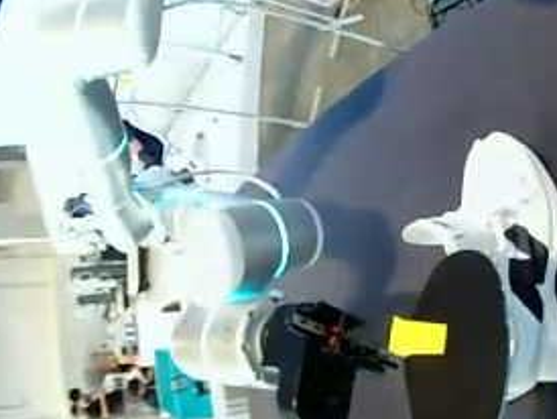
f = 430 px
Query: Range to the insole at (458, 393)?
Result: Approx. 25cm
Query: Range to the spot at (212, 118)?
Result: Approx. 380cm
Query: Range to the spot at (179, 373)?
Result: Approx. 160cm
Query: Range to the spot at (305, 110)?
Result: Approx. 258cm
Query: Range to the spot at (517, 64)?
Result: Approx. 46cm
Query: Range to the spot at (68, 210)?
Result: Approx. 387cm
